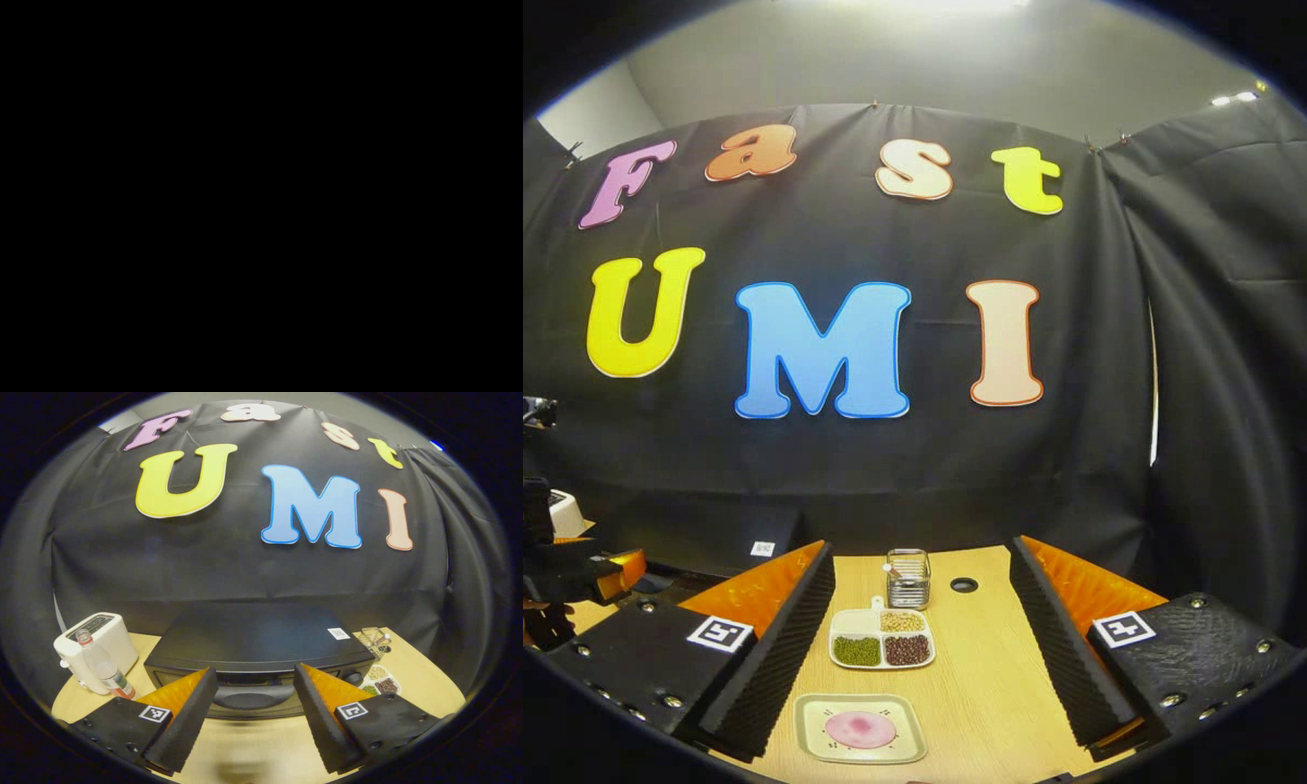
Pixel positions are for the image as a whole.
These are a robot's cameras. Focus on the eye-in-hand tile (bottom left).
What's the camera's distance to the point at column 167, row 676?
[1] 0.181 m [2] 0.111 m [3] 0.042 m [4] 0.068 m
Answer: 1
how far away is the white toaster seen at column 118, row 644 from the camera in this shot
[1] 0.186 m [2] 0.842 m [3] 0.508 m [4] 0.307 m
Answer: 4
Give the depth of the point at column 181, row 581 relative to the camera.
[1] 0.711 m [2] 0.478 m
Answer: 2
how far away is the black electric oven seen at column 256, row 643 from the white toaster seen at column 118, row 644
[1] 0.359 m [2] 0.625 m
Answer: 1
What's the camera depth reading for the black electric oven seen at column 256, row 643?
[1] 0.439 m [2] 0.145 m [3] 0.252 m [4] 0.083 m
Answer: 3
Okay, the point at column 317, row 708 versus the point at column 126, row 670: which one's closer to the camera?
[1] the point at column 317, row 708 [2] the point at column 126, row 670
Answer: 1
